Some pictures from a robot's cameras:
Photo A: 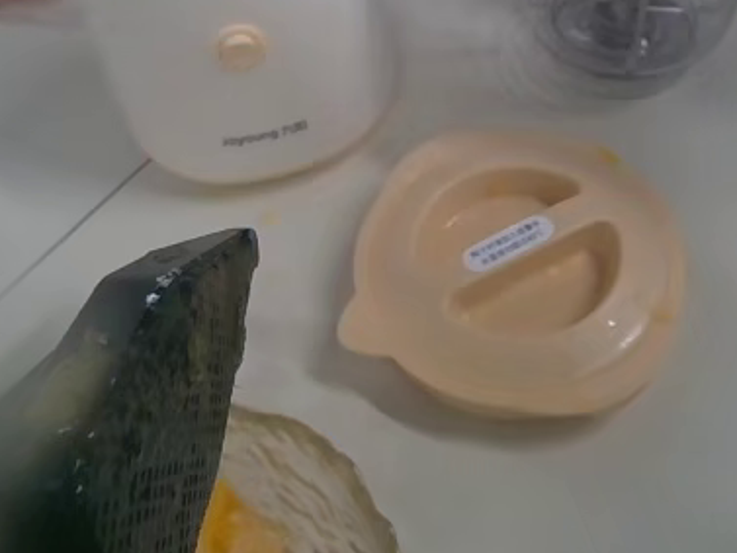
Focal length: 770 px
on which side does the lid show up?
Right.
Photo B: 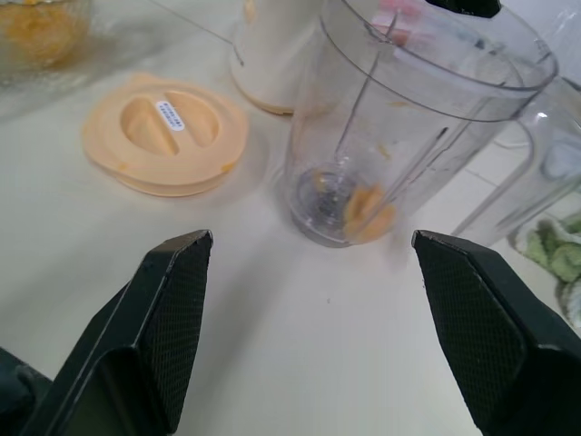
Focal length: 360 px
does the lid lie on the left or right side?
Left.
